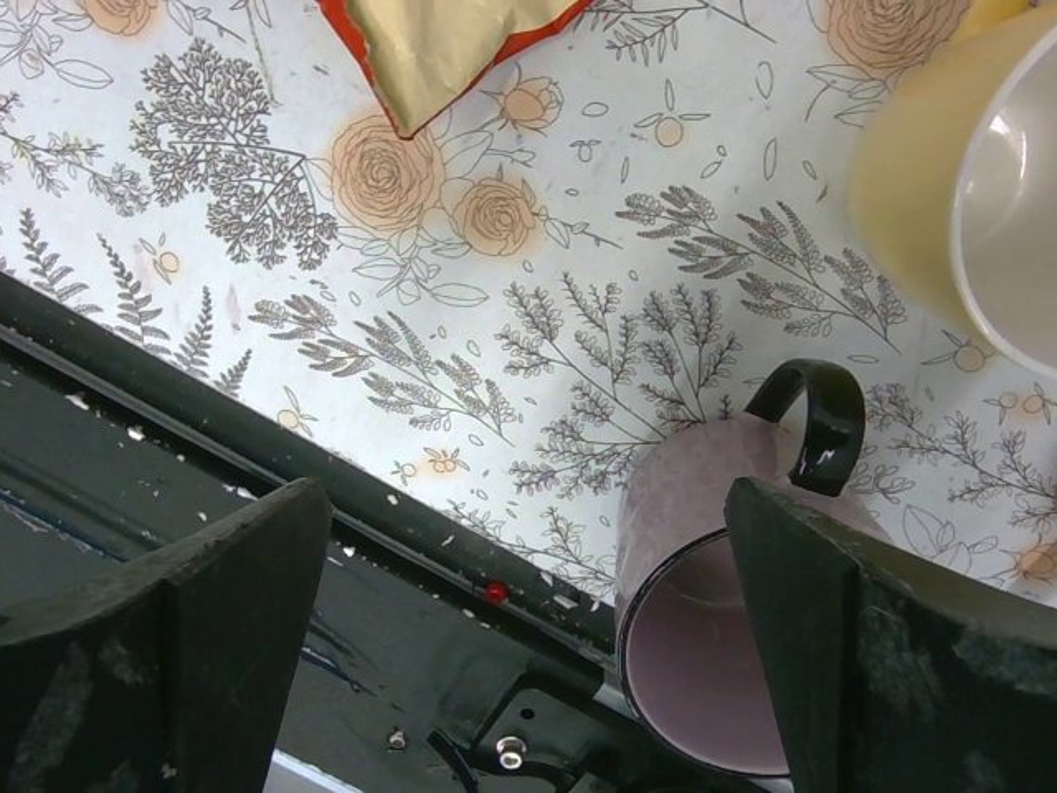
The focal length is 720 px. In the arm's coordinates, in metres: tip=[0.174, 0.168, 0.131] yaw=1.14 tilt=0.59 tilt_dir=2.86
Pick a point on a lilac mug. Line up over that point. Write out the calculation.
Lilac mug: pixel (686, 645)
Where the gripper would land: (564, 359)
Offset right in the picture ≈ 0.046 m
Offset up in the picture ≈ -0.095 m
Picture right, in the arm's axes = (cos(yaw), sin(yaw)) = (cos(1.14), sin(1.14)) = (0.418, 0.909)
Picture up, in the arm's axes = (-sin(yaw), cos(yaw)) = (-0.909, 0.418)
Move = offset right × picture right + offset up × picture up = 0.046 × (0.418, 0.909) + (-0.095) × (-0.909, 0.418) = (0.106, 0.002) m
Goal = tip + move = (0.174, 0.168) + (0.106, 0.002) = (0.280, 0.170) m
Distance to move = √(0.106² + 0.002²) = 0.106 m
Lined up before moving (within 0.02 m)? 0.106 ≥ 0.02, so no
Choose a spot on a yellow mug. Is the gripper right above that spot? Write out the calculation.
Yellow mug: pixel (1036, 174)
Where the gripper would land: (564, 359)
Offset right in the picture ≈ 0.151 m
Offset up in the picture ≈ 0.064 m
Picture right, in the arm's axes = (cos(yaw), sin(yaw)) = (cos(1.14), sin(1.14)) = (0.418, 0.909)
Picture up, in the arm's axes = (-sin(yaw), cos(yaw)) = (-0.909, 0.418)
Move = offset right × picture right + offset up × picture up = 0.151 × (0.418, 0.909) + 0.064 × (-0.909, 0.418) = (0.005, 0.164) m
Goal = tip + move = (0.174, 0.168) + (0.005, 0.164) = (0.179, 0.332) m
Distance to move = √(0.005² + 0.164²) = 0.164 m
Lined up (within 0.02 m)? 0.164 ≥ 0.02, so no
